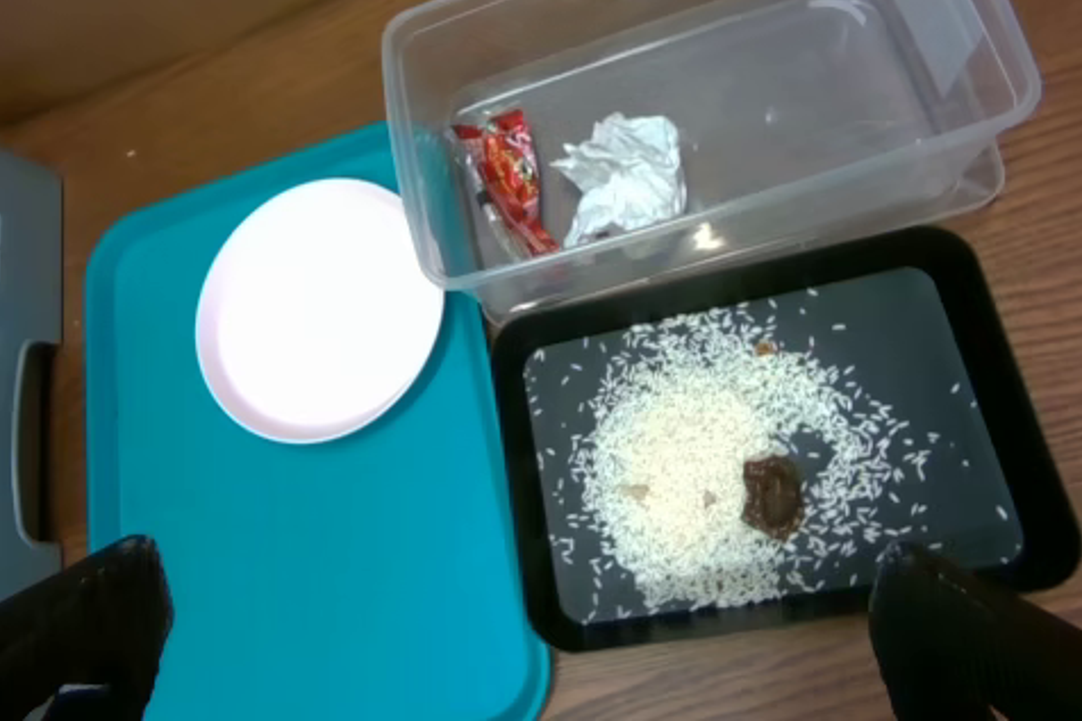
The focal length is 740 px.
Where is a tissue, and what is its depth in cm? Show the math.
Position in the image: (621, 164)
Edge pixels: (572, 184), (678, 166)
Apparent span = √((678 − 572)² + (184 − 166)²) = 108 px
Physical span ≈ 6.8 cm
Depth = focal length × physical span / apparent span = 740 × 6.8 / 108 = 46.6 cm
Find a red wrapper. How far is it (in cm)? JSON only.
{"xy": [494, 142], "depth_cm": 49.8}
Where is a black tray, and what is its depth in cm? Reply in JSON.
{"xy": [899, 321], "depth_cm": 41.7}
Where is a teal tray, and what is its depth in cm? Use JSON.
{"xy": [337, 540], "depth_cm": 47.1}
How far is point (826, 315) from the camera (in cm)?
42.9
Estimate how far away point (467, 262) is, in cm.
45.9
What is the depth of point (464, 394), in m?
0.48
